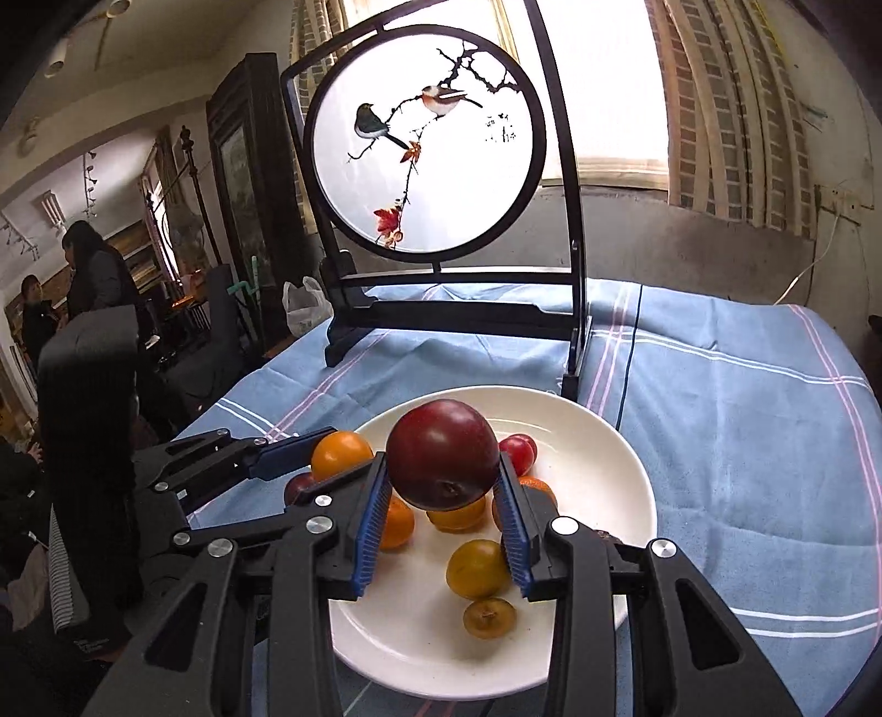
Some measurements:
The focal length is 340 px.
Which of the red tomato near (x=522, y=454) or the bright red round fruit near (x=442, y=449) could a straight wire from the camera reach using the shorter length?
The bright red round fruit

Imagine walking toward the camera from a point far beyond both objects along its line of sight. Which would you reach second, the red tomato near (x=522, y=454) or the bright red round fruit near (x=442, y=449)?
The bright red round fruit

